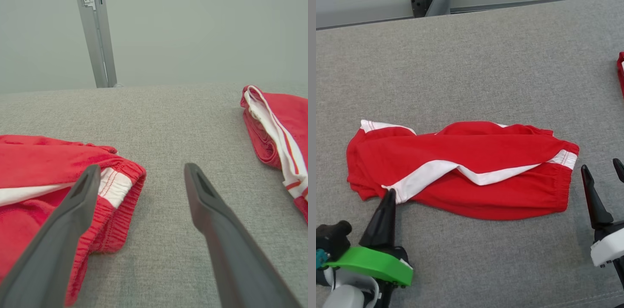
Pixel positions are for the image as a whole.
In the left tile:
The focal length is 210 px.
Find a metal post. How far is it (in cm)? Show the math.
Pixel: (98, 43)
Edges: (86, 45), (111, 41)
Span in pixels = √((111 - 86)² + (45 - 41)²) = 25 px
Real span ≈ 7.2 cm
Depth = focal length × real span / span in pixels = 210 × 7.2 / 25 = 60.5 cm
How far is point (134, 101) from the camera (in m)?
0.328
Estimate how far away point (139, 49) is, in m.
0.600
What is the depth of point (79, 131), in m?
0.273
